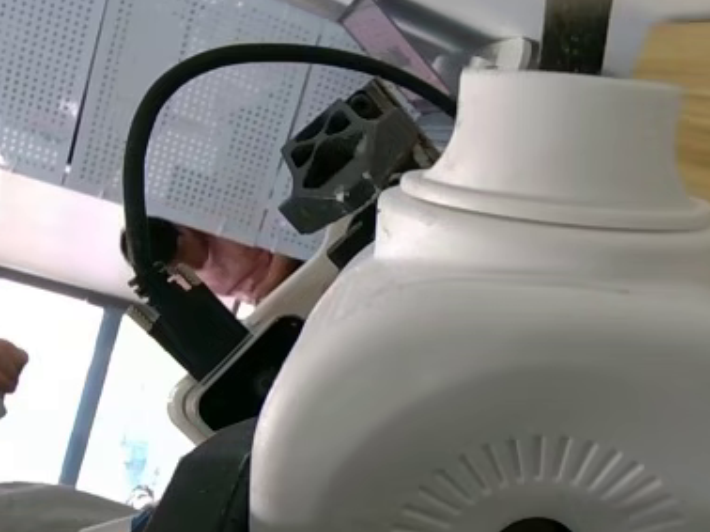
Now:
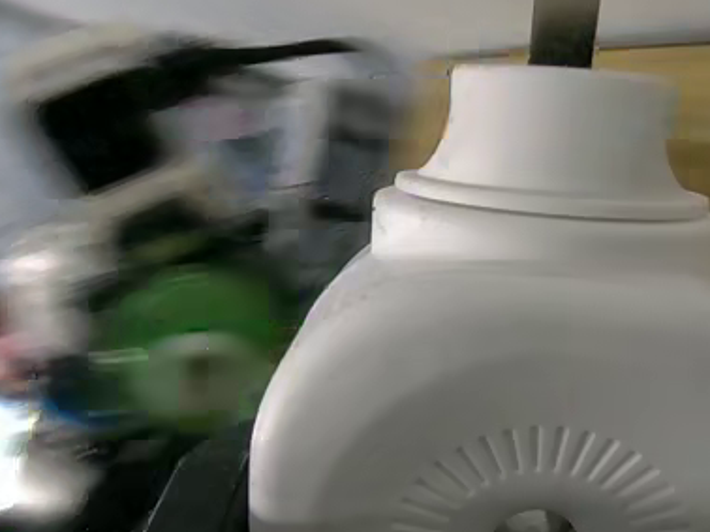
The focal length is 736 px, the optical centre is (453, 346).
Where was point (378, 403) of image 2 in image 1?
moved
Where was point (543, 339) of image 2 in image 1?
moved
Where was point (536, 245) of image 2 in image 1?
moved
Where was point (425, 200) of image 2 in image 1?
on the gripper
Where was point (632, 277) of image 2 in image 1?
moved
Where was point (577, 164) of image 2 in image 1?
moved
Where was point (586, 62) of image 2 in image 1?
on the gripper
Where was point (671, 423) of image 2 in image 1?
moved
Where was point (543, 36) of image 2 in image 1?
on the gripper
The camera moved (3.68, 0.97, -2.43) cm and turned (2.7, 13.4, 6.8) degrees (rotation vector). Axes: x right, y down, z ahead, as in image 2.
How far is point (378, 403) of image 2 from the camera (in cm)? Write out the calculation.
Match in image 1: it moved, so can't triangulate
Depth by eye ≈ 6.3 cm
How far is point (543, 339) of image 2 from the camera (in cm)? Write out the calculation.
Match in image 1: it moved, so can't triangulate
Depth by eye ≈ 6.4 cm
